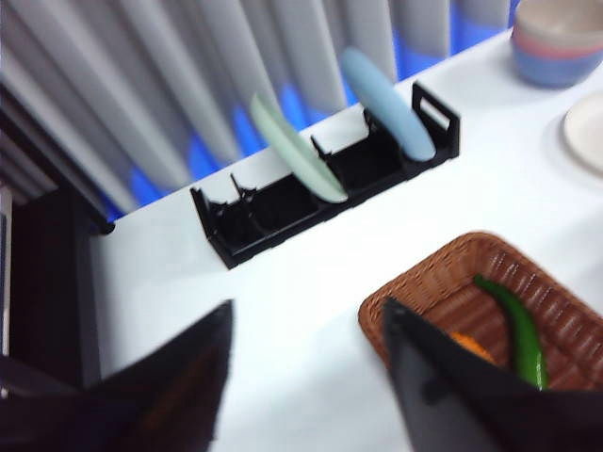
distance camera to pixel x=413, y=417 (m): 0.107
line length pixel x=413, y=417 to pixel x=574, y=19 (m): 0.787
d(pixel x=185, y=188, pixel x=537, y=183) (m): 0.586
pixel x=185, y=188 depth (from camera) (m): 0.796
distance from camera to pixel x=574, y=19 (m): 0.676
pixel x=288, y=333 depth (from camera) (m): 0.562
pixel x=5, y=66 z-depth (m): 0.562
